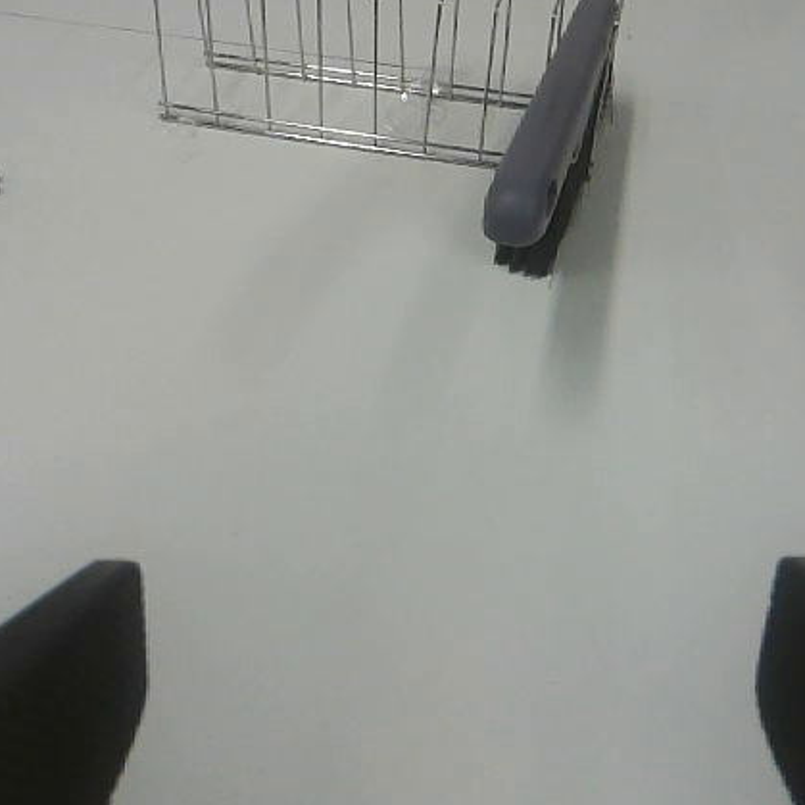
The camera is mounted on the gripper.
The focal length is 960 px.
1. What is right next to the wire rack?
A grey brush with dark bristles
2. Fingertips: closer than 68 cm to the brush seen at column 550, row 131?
yes
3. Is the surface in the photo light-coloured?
Yes, the surface is a pale whitish grey.
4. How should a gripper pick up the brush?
Grip it by the handle, not the bristles
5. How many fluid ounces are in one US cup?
There are 8 US fluid ounces in one US cup.
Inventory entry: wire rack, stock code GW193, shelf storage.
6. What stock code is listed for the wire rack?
GW193
